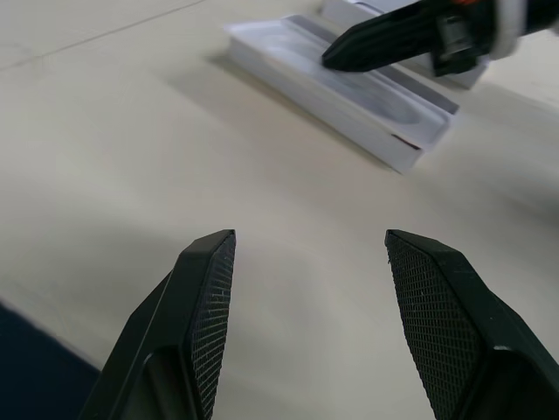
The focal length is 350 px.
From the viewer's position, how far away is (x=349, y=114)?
237 millimetres

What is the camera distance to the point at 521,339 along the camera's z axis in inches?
2.30

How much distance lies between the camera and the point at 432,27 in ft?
0.72

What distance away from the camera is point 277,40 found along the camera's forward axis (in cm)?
28.3

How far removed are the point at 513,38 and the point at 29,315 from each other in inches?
11.31

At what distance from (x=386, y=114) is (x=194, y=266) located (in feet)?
0.74

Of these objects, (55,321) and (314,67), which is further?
(314,67)

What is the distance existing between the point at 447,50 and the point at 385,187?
9.7 cm

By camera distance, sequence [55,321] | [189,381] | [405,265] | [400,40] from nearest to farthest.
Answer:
[189,381]
[405,265]
[55,321]
[400,40]

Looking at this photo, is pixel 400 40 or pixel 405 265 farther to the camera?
pixel 400 40

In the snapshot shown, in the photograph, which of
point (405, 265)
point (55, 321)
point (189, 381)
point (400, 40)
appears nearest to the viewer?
point (189, 381)

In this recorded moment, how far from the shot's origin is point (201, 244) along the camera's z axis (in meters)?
0.08

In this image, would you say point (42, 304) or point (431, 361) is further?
point (42, 304)

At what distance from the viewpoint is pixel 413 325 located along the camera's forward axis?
0.267 ft

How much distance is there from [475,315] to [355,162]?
0.589 ft

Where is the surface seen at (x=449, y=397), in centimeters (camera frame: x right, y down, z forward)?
(3.2, 3.6, 6.5)

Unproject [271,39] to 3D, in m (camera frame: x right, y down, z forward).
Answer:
(-0.008, -0.142, 0.281)

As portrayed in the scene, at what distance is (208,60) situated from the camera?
25.9 centimetres

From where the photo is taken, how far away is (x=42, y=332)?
5.07 inches

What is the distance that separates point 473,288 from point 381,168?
6.94 inches

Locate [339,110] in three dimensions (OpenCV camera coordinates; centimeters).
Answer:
(4.1, -7.1, 24.1)

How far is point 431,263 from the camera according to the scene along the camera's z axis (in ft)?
0.24

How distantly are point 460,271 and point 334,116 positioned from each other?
0.19 m
